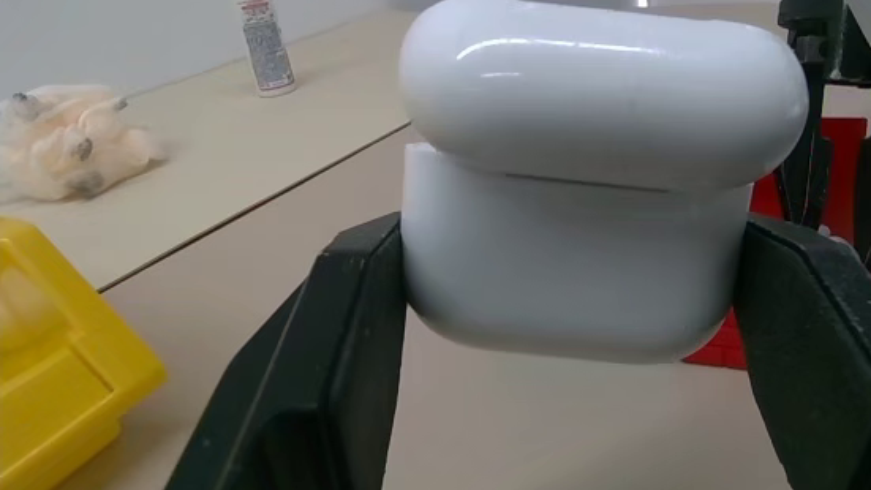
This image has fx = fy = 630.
To grasp the white case, the gripper must open about 4.8 cm.
The distance between the camera and the white case comes out to 8.4 cm.
